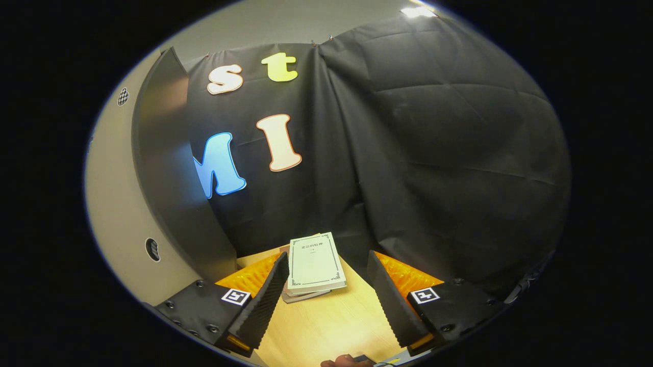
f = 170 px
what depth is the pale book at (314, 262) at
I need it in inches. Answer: Approximately 17.4 inches.
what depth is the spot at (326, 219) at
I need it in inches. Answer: Approximately 34.7 inches.
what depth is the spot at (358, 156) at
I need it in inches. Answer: Approximately 27.4 inches.
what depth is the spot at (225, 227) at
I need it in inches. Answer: Approximately 25.3 inches.
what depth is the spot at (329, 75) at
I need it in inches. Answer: Approximately 27.0 inches.
